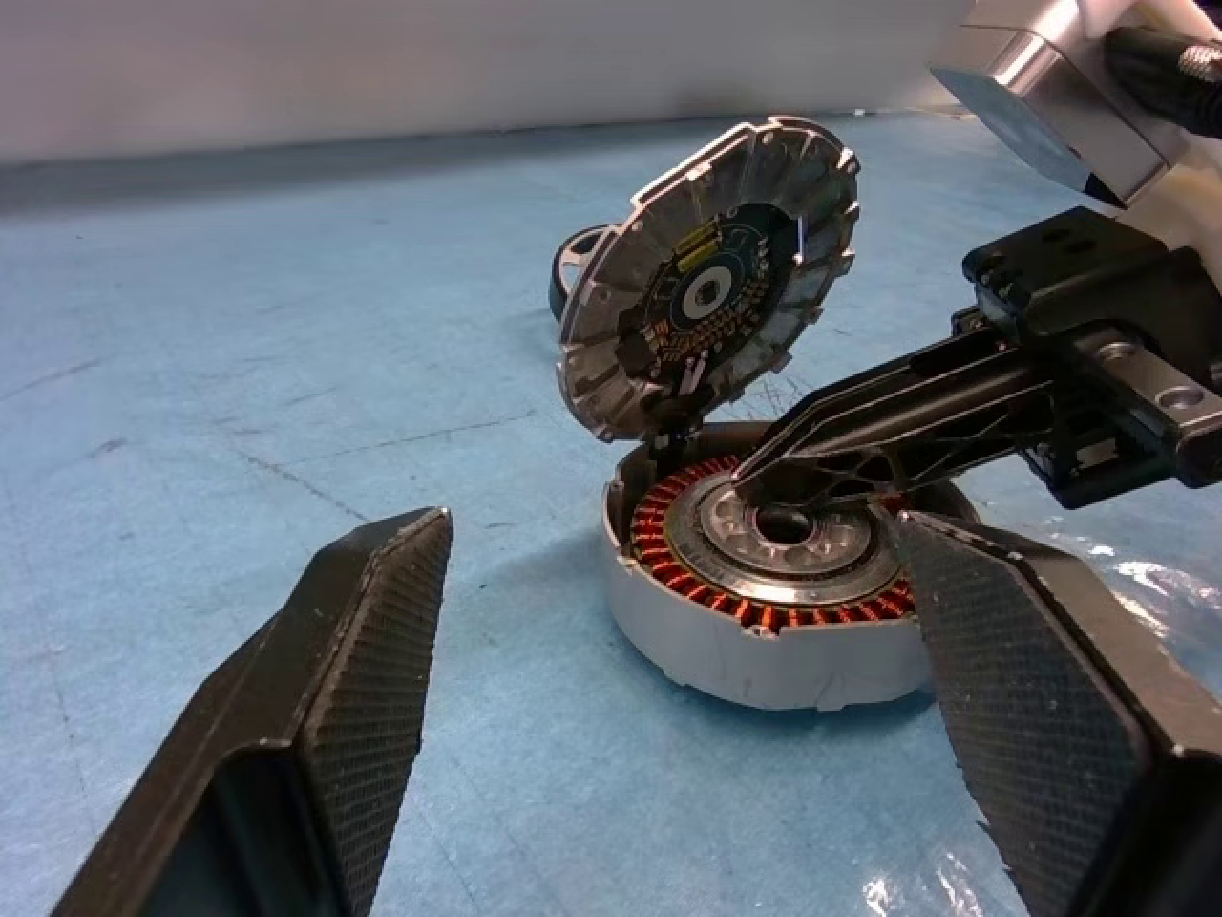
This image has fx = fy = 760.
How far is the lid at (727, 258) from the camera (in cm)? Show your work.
Real size ≈ 8.8 cm
Edges: (586, 426), (832, 134)
Size in pixels = √((832 - 586)² + (426 - 134)²) = 382 px
Depth = focal length × real size / size in pixels = 760 × 8.8 / 382 = 17.5 cm
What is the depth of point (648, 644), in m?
0.187
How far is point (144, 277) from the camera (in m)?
0.395
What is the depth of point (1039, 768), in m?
0.072
